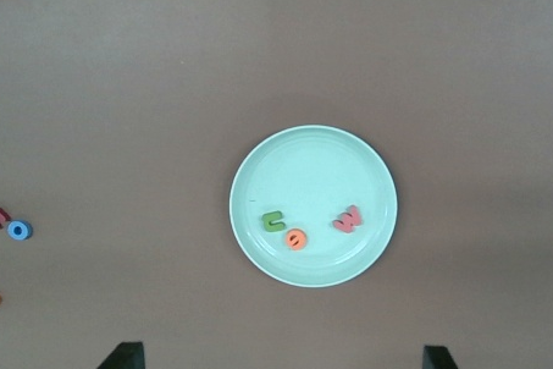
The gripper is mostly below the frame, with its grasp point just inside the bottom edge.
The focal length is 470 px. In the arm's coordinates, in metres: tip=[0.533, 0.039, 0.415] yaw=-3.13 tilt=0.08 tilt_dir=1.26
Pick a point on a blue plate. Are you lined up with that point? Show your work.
Blue plate: at (309, 172)
Going straight down, the gripper lands at: (315, 169)
Error right in the image: about -0.007 m
Error up in the image: about -0.004 m
Image right, in the arm's axes = (cos(yaw), sin(yaw)) = (cos(-3.13), sin(-3.13)) = (-1.000, -0.012)
Image up, in the arm's axes = (-sin(yaw), cos(yaw)) = (0.012, -1.000)
Move = error right * image right + error up * image up = -0.007 * (-1.000, -0.012) + (-0.004) * (0.012, -1.000) = (0.007, 0.004) m
Target = tip + move = (0.533, 0.039) + (0.007, 0.004) = (0.540, 0.043) m
Length of the move = sqrt(0.007^2 + 0.004^2) = 0.008 m
Lined up (within 0.02 m)? 0.008 < 0.02, so yes
